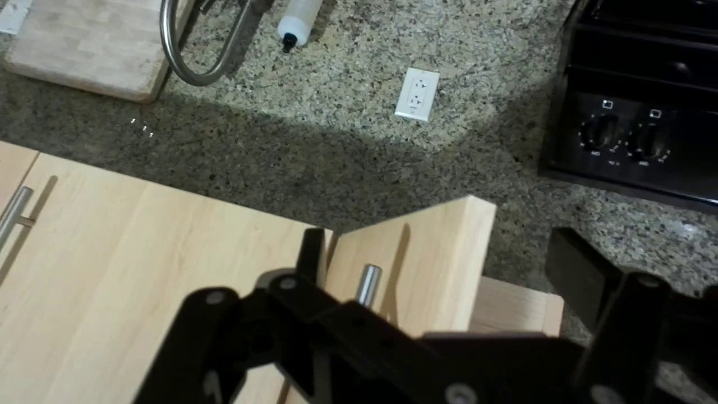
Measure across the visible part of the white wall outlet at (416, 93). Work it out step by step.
Actual span ≈ 6.6 cm
Edges: (402, 89), (433, 98)
Span in the image = √((433 − 402)² + (98 − 89)²) = 32 px
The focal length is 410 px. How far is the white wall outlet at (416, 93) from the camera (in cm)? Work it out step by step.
Depth = focal length × actual span / span in the image = 410 × 6.6 / 32 = 84.6 cm
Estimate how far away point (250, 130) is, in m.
0.852
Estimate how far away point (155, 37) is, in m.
0.886
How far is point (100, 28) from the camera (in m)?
0.906
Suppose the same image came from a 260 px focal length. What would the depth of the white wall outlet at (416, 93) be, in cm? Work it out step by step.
Depth = focal length × actual span / span in the image = 260 × 6.6 / 32 = 53.6 cm
